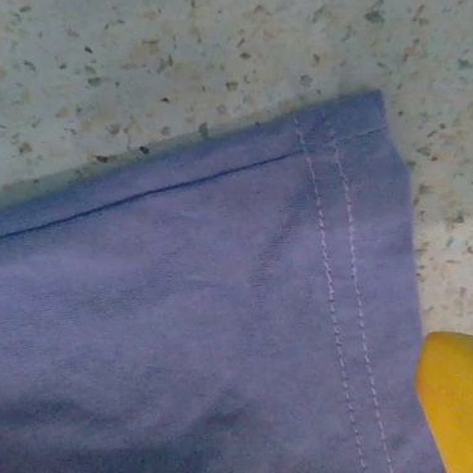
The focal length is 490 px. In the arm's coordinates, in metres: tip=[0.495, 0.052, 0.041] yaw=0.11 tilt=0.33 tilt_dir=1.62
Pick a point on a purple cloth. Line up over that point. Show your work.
Purple cloth: at (202, 309)
Going straight down, the gripper lands at: (170, 305)
Error right in the picture: about 0.008 m
Error up in the picture: about -0.001 m
Picture right, in the arm's axes = (cos(yaw), sin(yaw)) = (cos(0.11), sin(0.11)) = (0.994, 0.110)
Picture up, in the arm's axes = (-sin(yaw), cos(yaw)) = (-0.110, 0.994)
Move = error right * picture right + error up * picture up = 0.008 * (0.994, 0.110) + (-0.001) * (-0.110, 0.994) = (0.008, 0.000) m
Target = tip + move = (0.495, 0.052) + (0.008, 0.000) = (0.503, 0.052) m
Distance to move = sqrt(0.008^2 + 0.000^2) = 0.008 m
Lined up already (within 0.02 m)? 0.008 < 0.02, so yes
